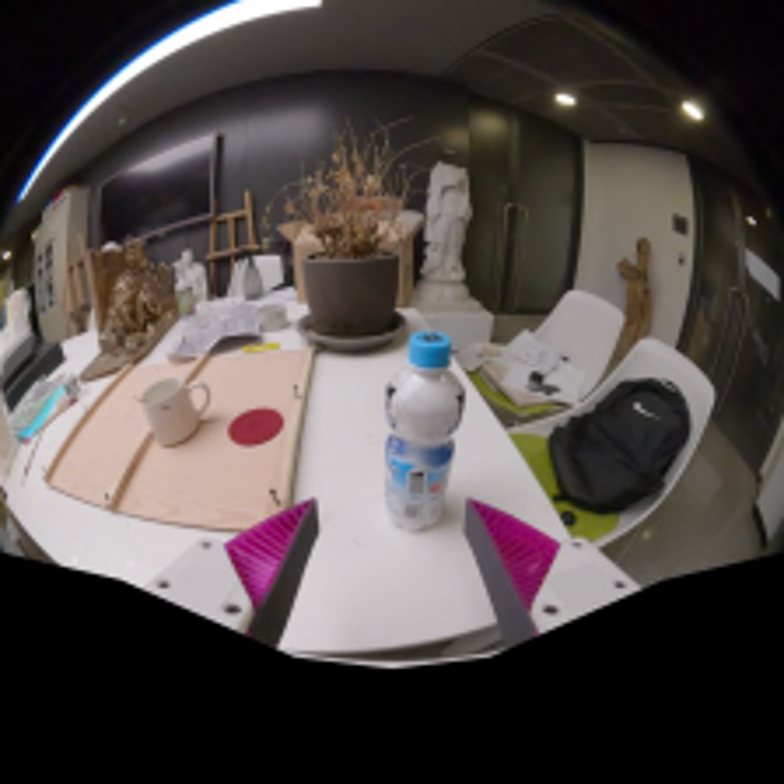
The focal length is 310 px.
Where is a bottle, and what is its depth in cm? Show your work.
Location: (425, 404)
Endpoints: (393, 432), (453, 432)
Apparent size = 453 − 393 = 60 px
Actual size ≈ 4.7 cm
Distance = focal length × actual size / apparent size = 310 × 4.7 / 60 = 24.3 cm
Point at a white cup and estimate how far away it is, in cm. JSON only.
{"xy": [173, 418], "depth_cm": 36.4}
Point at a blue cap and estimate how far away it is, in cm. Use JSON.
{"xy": [425, 348], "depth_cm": 21.4}
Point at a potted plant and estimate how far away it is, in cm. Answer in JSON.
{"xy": [351, 201], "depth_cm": 61.7}
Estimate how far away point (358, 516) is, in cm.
31.5
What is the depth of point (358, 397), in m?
0.516
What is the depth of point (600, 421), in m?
0.694
